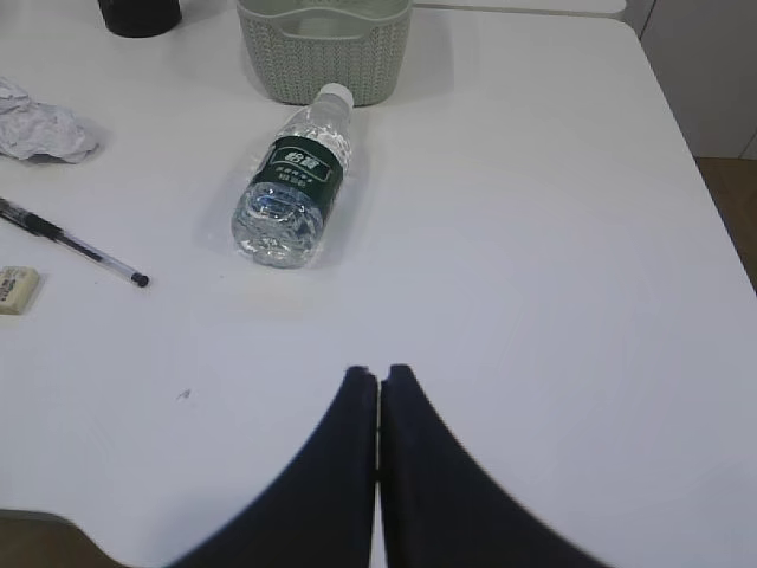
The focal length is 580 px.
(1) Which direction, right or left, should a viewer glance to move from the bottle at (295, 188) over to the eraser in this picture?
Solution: left
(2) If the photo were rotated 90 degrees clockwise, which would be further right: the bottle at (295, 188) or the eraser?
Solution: the bottle
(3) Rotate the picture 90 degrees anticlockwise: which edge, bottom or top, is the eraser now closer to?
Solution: bottom
